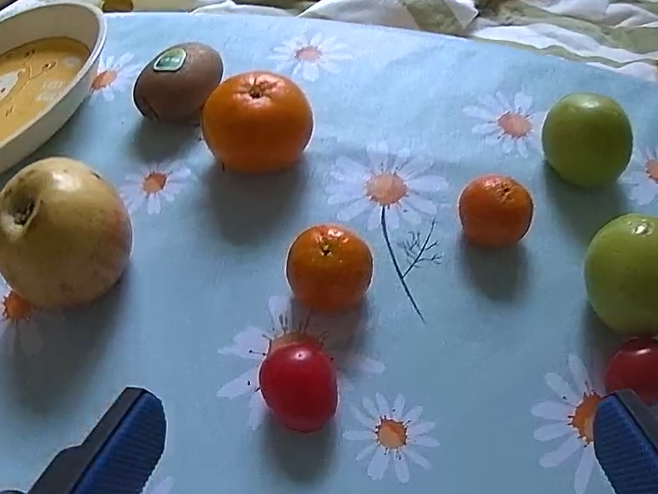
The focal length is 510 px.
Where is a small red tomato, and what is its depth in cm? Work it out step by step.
Position in the image: (297, 379)
Edges: (298, 343), (298, 432)
Size in the image = 432 - 343 = 89 px
Real size ≈ 3.5 cm
Distance from the camera = focal length × real size / size in the image = 510 × 3.5 / 89 = 20.1 cm
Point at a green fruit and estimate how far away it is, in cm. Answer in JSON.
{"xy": [639, 263], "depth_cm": 19.5}
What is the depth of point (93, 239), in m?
0.198
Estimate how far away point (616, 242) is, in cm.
20.5
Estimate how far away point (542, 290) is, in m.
0.237
